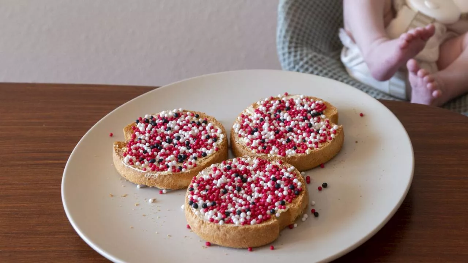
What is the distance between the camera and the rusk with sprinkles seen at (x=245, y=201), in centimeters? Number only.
54.9
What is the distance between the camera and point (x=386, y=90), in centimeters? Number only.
80.6
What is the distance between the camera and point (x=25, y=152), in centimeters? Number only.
64.6
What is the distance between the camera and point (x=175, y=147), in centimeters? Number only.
62.1
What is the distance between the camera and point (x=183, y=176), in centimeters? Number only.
59.1
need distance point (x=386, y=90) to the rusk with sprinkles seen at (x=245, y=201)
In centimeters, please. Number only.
31.8
